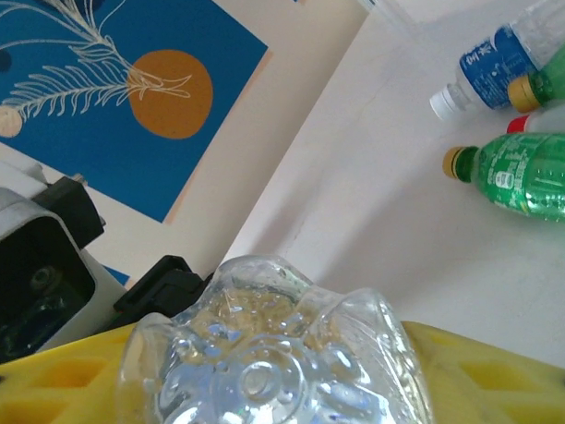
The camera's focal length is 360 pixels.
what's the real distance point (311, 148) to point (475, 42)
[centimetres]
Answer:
29.6 cm
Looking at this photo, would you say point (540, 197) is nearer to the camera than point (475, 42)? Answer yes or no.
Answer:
yes
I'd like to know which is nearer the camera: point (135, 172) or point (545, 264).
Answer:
point (545, 264)
